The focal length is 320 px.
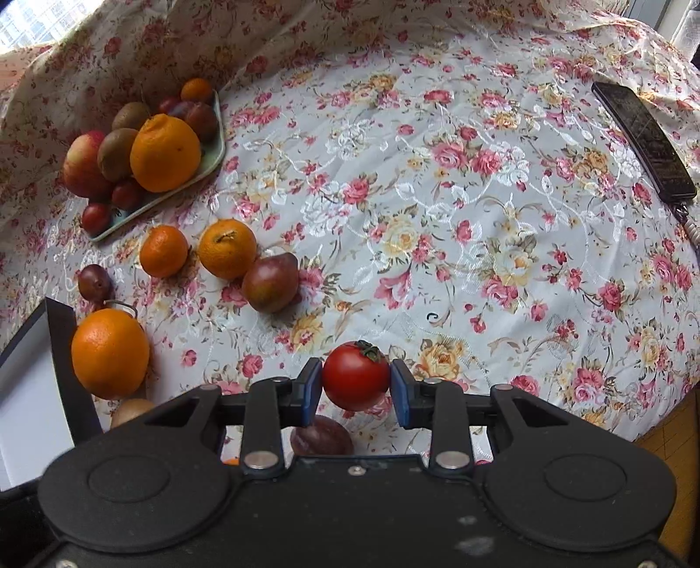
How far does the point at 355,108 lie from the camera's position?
261 mm

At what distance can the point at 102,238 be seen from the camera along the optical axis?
259mm

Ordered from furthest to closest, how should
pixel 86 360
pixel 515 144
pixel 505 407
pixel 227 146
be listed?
pixel 227 146, pixel 515 144, pixel 86 360, pixel 505 407

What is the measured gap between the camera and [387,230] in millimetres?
224

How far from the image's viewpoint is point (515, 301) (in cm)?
19.9

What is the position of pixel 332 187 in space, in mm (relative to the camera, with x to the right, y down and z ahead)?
(-20, -75, 239)

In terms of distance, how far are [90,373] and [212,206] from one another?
16.5cm

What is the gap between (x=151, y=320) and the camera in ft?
0.734

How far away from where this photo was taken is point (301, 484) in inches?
1.98

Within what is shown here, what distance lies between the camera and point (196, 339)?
21.5 centimetres

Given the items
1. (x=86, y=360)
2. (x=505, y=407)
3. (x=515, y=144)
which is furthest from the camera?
(x=515, y=144)

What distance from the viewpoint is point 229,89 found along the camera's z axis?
288mm

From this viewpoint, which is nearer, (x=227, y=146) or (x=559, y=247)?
(x=559, y=247)

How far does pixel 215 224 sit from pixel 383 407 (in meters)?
0.165

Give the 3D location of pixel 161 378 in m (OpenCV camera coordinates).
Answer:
(-0.151, 0.070, 0.208)

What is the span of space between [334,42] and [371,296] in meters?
0.285

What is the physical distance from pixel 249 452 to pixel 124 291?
261mm

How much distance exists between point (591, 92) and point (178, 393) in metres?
0.501

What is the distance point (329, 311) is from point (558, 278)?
16.2 centimetres

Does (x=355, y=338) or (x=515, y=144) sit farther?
(x=515, y=144)

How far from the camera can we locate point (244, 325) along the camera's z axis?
0.214 metres

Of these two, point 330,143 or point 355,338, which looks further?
point 330,143

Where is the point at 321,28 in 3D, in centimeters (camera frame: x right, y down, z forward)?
(-4.0, -27.5, 26.5)
